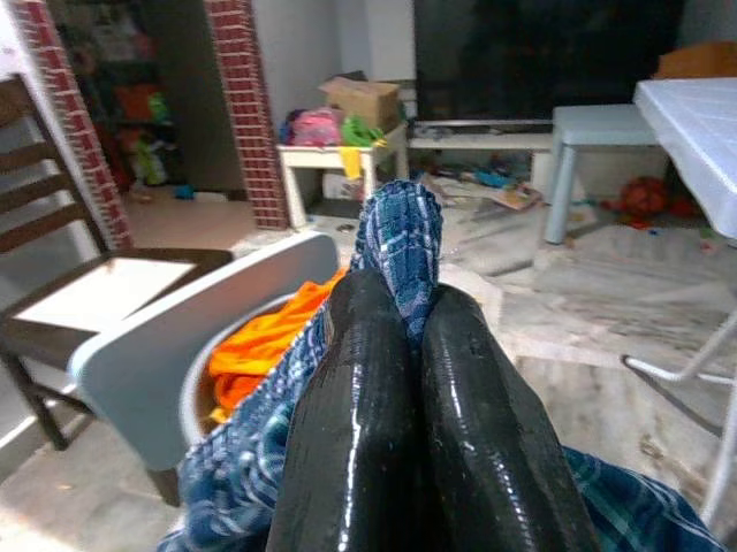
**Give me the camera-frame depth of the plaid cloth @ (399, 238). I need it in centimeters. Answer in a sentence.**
The estimated depth of the plaid cloth @ (399, 238) from the camera is 8.9 centimeters.

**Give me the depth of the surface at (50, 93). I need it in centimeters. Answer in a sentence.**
The estimated depth of the surface at (50, 93) from the camera is 111.0 centimeters.

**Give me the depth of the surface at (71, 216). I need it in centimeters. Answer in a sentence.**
The estimated depth of the surface at (71, 216) from the camera is 108.5 centimeters.

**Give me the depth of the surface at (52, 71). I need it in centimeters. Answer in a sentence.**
The estimated depth of the surface at (52, 71) from the camera is 110.6 centimeters.

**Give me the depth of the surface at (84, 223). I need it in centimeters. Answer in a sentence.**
The estimated depth of the surface at (84, 223) from the camera is 111.3 centimeters.

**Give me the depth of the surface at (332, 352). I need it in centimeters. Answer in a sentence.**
The estimated depth of the surface at (332, 352) from the camera is 7.0 centimeters.

